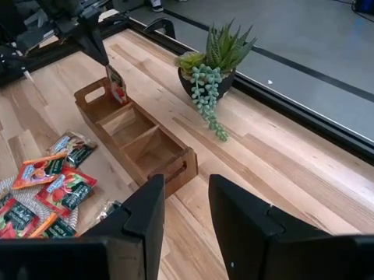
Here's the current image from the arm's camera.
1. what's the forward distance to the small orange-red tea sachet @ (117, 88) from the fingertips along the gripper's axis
35.0 cm
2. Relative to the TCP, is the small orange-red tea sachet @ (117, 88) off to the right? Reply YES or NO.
NO
